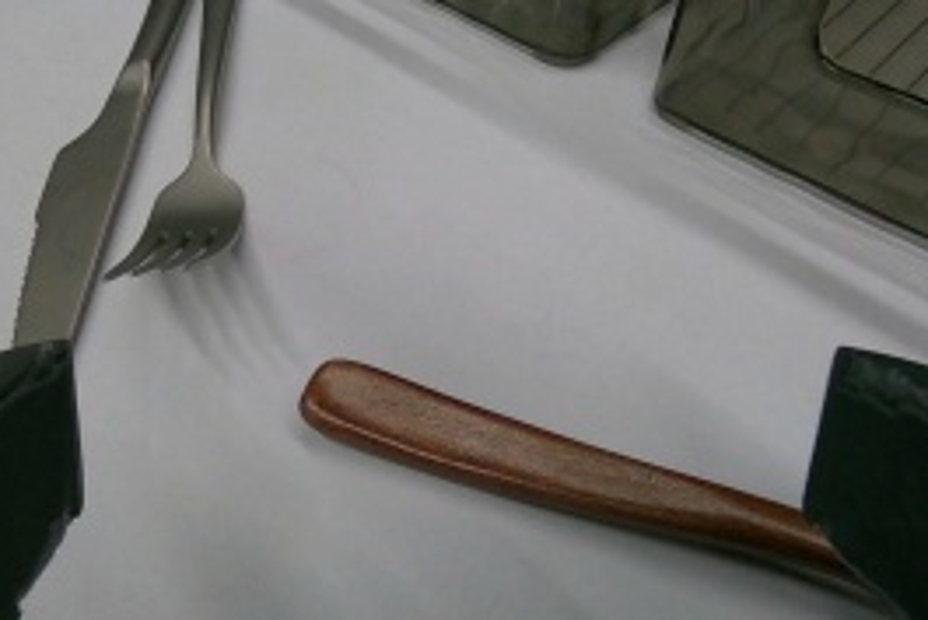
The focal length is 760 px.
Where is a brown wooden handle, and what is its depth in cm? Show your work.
Pixel: (376, 411)
Endpoints: (572, 512), (594, 446)
Apparent span = √((594 − 572)² + (512 − 446)²) = 70 px
Real span ≈ 1.3 cm
Depth = focal length × real span / apparent span = 760 × 1.3 / 70 = 14.1 cm
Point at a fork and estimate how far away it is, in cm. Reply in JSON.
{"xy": [190, 229], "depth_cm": 18.2}
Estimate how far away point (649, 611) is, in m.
0.12
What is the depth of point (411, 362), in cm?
15.9
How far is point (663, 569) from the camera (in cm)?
12.9
